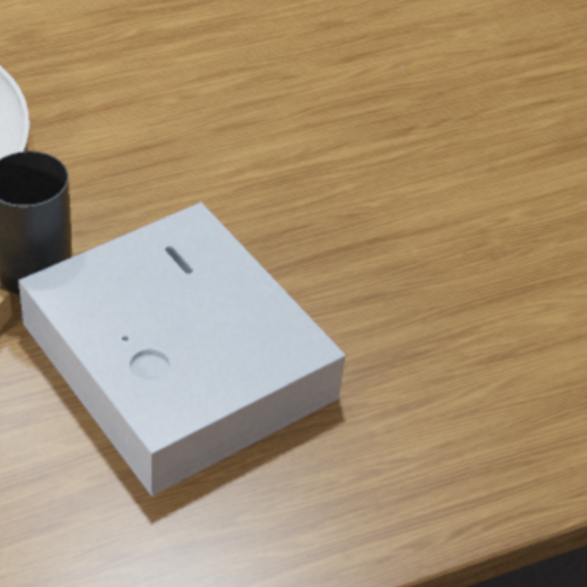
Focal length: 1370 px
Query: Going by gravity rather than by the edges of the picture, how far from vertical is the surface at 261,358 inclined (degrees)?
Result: Approx. 90 degrees
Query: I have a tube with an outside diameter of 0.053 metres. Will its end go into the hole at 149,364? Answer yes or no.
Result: No
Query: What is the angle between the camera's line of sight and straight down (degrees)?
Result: Approx. 44 degrees
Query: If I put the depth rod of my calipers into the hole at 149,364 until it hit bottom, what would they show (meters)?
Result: Approx. 0.004 metres
